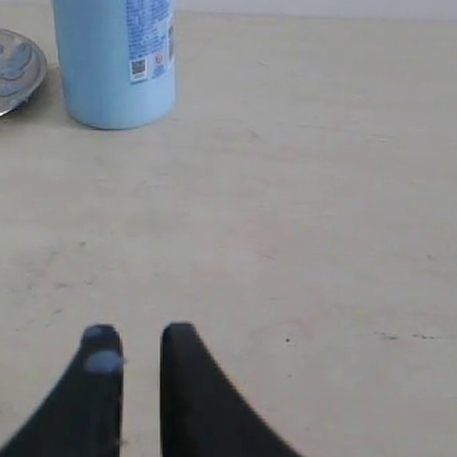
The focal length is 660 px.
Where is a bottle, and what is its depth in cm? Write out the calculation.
Pixel: (114, 31)
Edge pixels: (54, 14), (172, 12)
Span in pixels = sqrt((172 - 54)**2 + (14 - 12)**2) = 118 px
Physical span ~ 8.2 cm
Distance = focal length * physical span / span in pixels = 660 * 8.2 / 118 = 45.9 cm
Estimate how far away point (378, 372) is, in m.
0.310
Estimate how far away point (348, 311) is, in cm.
34.1
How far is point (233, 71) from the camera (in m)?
0.556
